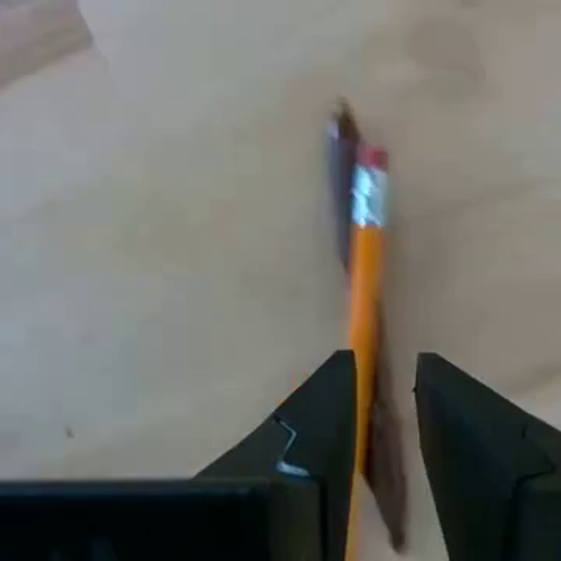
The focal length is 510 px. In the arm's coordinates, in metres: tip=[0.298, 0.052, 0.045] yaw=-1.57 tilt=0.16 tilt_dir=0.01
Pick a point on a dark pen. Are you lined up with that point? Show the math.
Dark pen: pixel (340, 172)
Going straight down, the gripper lands at: (375, 322)
Gap right in the picture: about -0.010 m
Gap up in the picture: about 0.044 m
Picture right, in the arm's axes = (cos(yaw), sin(yaw)) = (cos(-1.57), sin(-1.57)) = (0.001, -1.000)
Picture up, in the arm's axes = (-sin(yaw), cos(yaw)) = (1.000, 0.001)
Move = gap right * picture right + gap up * picture up = -0.010 * (0.001, -1.000) + 0.044 * (1.000, 0.001) = (0.044, 0.010) m
Goal = tip + move = (0.298, 0.052) + (0.044, 0.010) = (0.342, 0.062) m
Length of the move = sqrt(0.044^2 + 0.010^2) = 0.045 m
Lined up (within 0.02 m)? 0.045 >= 0.02, so no
